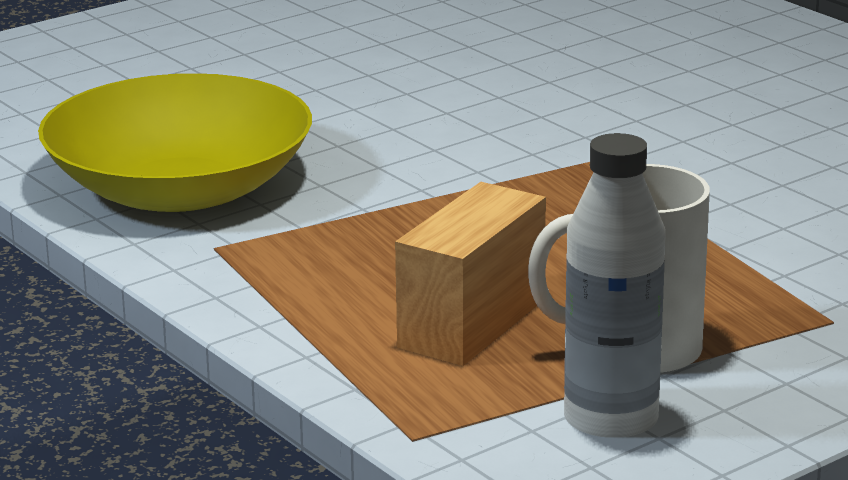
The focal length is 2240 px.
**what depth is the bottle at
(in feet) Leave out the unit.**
3.9

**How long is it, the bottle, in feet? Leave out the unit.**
0.6

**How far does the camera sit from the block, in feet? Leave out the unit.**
4.2

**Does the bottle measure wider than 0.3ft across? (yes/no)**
no

